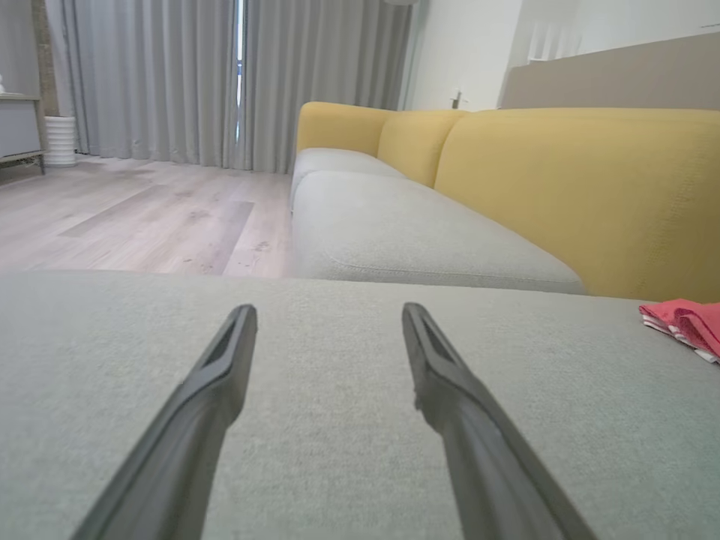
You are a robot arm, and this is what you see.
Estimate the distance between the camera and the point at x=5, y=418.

0.193 m

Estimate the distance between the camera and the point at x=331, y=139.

2.731 m

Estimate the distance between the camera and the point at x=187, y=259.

1.361 m

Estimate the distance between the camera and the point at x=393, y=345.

0.323 m

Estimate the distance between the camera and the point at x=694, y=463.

0.252 m

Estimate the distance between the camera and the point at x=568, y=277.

0.751 m

